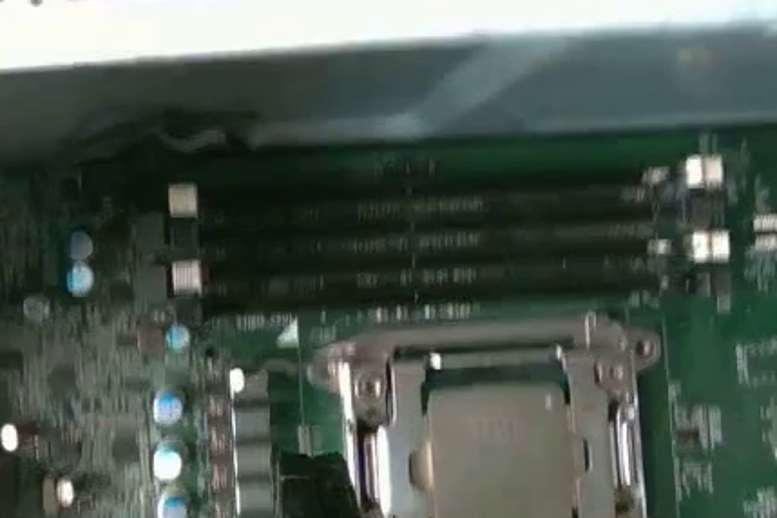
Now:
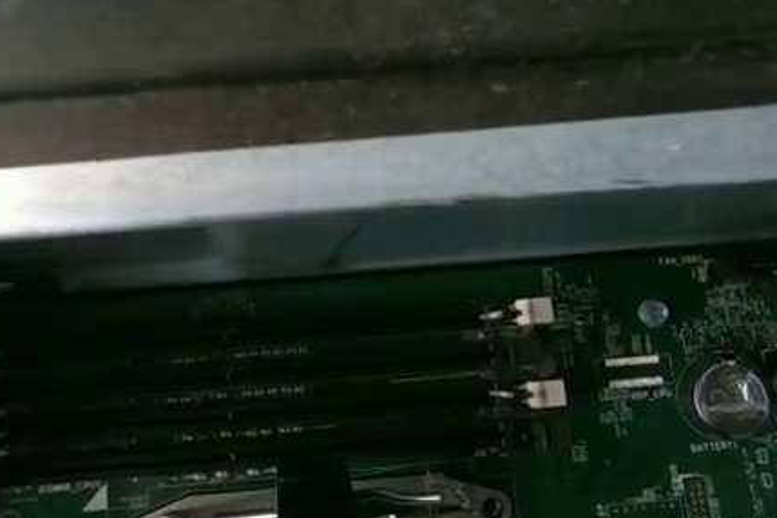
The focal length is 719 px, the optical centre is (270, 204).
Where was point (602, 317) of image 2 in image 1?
[754, 180]
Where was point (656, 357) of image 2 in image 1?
out of view
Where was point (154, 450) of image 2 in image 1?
[341, 290]
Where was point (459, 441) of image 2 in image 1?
[617, 288]
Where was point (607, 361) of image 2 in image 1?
[755, 221]
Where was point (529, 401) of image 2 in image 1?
[690, 252]
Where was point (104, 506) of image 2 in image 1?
[295, 337]
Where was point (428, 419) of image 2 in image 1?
[590, 268]
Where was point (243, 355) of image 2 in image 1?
[422, 207]
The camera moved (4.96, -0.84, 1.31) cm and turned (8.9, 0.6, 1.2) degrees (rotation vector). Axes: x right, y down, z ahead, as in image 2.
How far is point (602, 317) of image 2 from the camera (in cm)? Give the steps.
Same point in image 1: (754, 180)
Lens distortion: small
Corrected for the turn = (754, 180) rotated by (-8.9, -0.6, -1.2) degrees = (746, 282)
Disparity in x = 746 - 602 = 144 px
Pixels from centre = 746 - 270 = 476 px
Depth = (focal length * move right - pixels from centre * move ahead) / disparity = (719 * 4.96 - 476 * 1.31) / 144 = (3566.24 - 623.56) / 144 = 2942.68 / 144 = 20.4 cm
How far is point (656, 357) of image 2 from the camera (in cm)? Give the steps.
Same point in image 1: out of view, so can't triangulate
Estimated depth ≈ 19.6 cm
